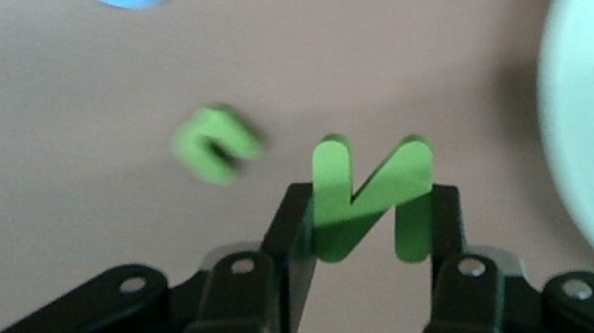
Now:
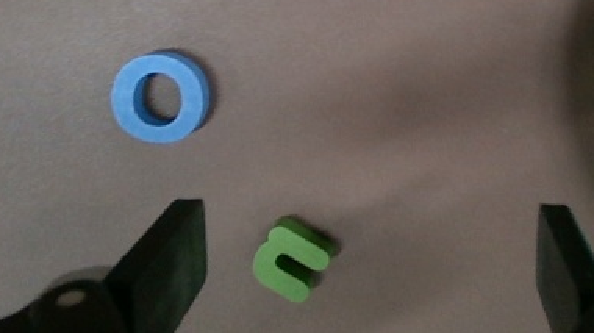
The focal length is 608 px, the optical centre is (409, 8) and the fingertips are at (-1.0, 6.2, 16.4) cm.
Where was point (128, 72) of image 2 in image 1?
out of view
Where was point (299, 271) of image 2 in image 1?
[223, 156]
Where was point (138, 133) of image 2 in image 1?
out of view
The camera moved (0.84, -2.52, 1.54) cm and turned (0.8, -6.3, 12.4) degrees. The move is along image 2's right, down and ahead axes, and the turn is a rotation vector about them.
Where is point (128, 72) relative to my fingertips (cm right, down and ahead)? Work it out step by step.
Same point in image 1: out of view, so can't triangulate
Depth ≈ 21.0 cm
Right of the camera = (x - centre x) * depth / focal length = (128 - 409) * 21.0 / 608 = -9.7 cm
Down from the camera = (y - centre y) * depth / focal length = (72 - 8) * 21.0 / 608 = 2.2 cm
Offset = (right, down, depth) - fingertips = (-9.7, 2.2, 21.0) - (-1.0, 6.2, 16.4) = (-8.7, -4.0, 4.6) cm
Between the fingers? no
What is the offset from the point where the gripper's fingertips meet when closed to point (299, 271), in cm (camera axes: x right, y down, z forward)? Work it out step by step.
Same point in image 1: (223, 156)
Lens distortion: small
Corrected for the turn = (223, 156) rotated by (-0.8, 6.3, -12.4) degrees = (329, 190)
Parallax in y = 190 - 271 = -81 px
Pixels from centre = 190 - 8 = 182 px
Depth = (focal length * move down - pixels from centre * move ahead) / parallax = (608 * (-2.52) - 182 * 1.54) / (-81) = (-1532.16 - 280.28) / (-81) = -1812.44 / (-81) = 22.4 cm
Right of the camera = (x - centre x) * depth / focal length = (299 - 409) * 22.4 / 608 = -4.1 cm
Down from the camera = (y - centre y) * depth / focal length = (271 - 8) * 22.4 / 608 = 9.7 cm
Offset = (right, down, depth) - fingertips = (-4.1, 9.7, 22.4) - (-1.0, 6.2, 16.4) = (-3.1, 3.5, 6.0) cm
Between the fingers? no
